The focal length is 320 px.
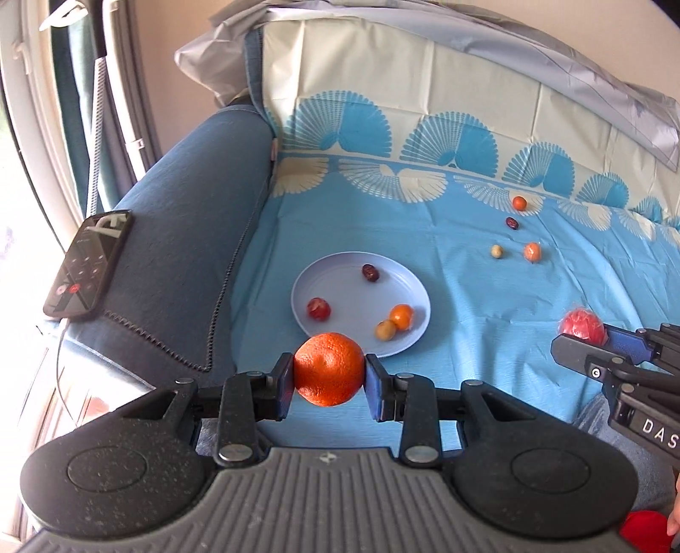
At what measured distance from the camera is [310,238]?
565 mm

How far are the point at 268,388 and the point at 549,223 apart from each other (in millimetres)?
815

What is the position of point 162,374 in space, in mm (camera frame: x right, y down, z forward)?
(-160, 86, 263)

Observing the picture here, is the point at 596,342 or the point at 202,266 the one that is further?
the point at 202,266

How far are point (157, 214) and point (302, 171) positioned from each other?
0.450 meters

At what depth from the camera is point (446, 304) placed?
0.475 metres

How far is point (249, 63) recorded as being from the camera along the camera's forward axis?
602mm

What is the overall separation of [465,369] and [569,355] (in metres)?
0.263

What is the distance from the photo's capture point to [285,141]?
0.698 meters

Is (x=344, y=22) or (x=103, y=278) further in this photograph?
(x=344, y=22)

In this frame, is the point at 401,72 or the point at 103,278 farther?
the point at 401,72

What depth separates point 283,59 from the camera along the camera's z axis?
1.981 ft

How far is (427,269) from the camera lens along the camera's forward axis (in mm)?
530

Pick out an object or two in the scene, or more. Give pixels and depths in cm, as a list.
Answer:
- blue cloth (467, 298): 47.9 cm
- small orange (402, 317): 41.9 cm
- pale plate (353, 263): 50.9 cm
- pale ball (496, 251): 54.8 cm
- yellowish fruit (385, 330): 41.0 cm

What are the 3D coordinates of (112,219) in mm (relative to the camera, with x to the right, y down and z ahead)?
(-268, -80, 316)

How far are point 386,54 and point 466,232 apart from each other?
0.454 m

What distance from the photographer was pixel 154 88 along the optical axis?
2.540 feet

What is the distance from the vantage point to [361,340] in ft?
1.376
